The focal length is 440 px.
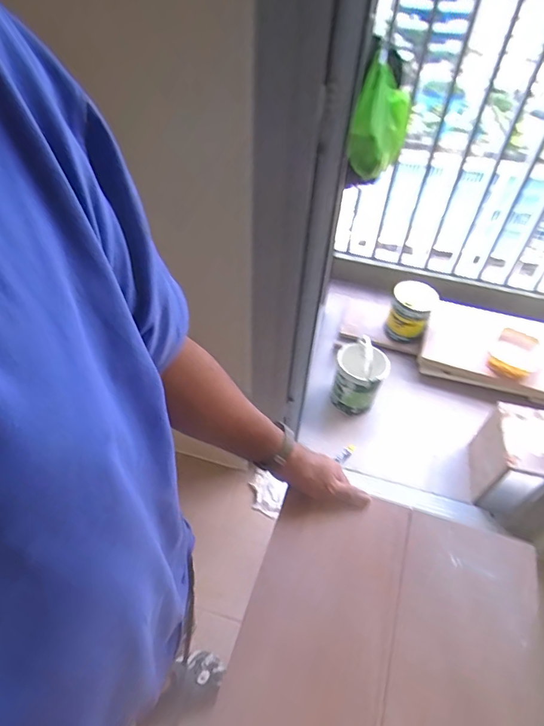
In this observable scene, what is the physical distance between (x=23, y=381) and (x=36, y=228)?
0.223ft

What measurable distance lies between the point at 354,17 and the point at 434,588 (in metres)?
0.698

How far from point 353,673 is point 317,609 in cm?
6.6

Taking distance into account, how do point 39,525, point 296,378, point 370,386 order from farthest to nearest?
point 370,386 → point 296,378 → point 39,525

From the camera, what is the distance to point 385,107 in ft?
3.630

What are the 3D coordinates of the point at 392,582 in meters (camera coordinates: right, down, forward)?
(0.135, 0.246, 0.499)

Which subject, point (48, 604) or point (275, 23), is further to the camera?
point (275, 23)

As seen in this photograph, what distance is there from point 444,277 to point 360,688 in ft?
5.644

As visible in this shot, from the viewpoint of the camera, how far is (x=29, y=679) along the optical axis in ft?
0.732

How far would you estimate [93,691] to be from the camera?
277 mm

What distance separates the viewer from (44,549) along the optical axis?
207 millimetres

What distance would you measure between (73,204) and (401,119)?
1138mm

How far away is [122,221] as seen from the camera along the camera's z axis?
26.2 centimetres

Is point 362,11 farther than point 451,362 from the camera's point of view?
No

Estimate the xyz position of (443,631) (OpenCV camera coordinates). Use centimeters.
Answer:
(18.0, 28.3, 46.7)

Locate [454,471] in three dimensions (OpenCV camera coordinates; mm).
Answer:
(598, 355, 1452)

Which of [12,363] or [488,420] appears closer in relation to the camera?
[12,363]

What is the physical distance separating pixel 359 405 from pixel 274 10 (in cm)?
116.4

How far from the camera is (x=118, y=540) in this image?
0.265m

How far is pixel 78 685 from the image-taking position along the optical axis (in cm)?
25.9

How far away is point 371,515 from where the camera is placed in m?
0.543

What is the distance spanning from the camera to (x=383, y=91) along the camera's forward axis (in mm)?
1113

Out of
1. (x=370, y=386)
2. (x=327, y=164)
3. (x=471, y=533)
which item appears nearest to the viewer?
(x=471, y=533)
